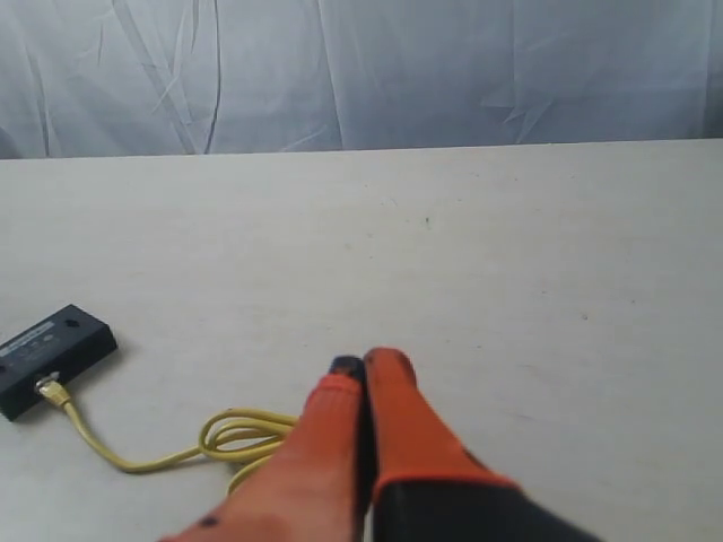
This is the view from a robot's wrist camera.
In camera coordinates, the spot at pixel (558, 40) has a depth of 0.681 m.
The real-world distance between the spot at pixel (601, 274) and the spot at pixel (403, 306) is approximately 0.154 m.
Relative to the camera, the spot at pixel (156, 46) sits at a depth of 0.823 m.
